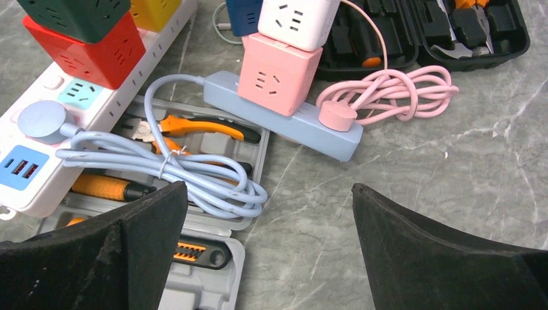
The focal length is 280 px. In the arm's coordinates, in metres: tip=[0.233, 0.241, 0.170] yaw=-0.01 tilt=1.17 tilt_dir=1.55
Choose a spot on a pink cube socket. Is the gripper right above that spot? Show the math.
Pink cube socket: at (278, 67)
Where the gripper would land: (271, 215)
Gap right in the image: about 0.006 m
Gap up in the image: about 0.118 m
Image right, in the arm's axes = (cos(yaw), sin(yaw)) = (cos(-0.01), sin(-0.01)) = (1.000, -0.010)
Image up, in the arm's axes = (-sin(yaw), cos(yaw)) = (0.010, 1.000)
Move = gap right * image right + gap up * image up = 0.006 * (1.000, -0.010) + 0.118 * (0.010, 1.000) = (0.007, 0.118) m
Target = tip + move = (0.233, 0.241) + (0.007, 0.118) = (0.240, 0.359) m
Length of the move = sqrt(0.007^2 + 0.118^2) = 0.118 m
Lined up (within 0.02 m)? 0.118 >= 0.02, so no
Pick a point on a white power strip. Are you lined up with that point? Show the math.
White power strip: at (37, 181)
Where the gripper would land: (271, 215)
Gap right in the image: about -0.193 m
Gap up in the image: about 0.019 m
Image right, in the arm's axes = (cos(yaw), sin(yaw)) = (cos(-0.01), sin(-0.01)) = (1.000, -0.010)
Image up, in the arm's axes = (-sin(yaw), cos(yaw)) = (0.010, 1.000)
Move = gap right * image right + gap up * image up = -0.193 * (1.000, -0.010) + 0.019 * (0.010, 1.000) = (-0.193, 0.021) m
Target = tip + move = (0.233, 0.241) + (-0.193, 0.021) = (0.040, 0.262) m
Length of the move = sqrt((-0.193)^2 + 0.021^2) = 0.194 m
Lined up (within 0.02 m)? 0.194 >= 0.02, so no
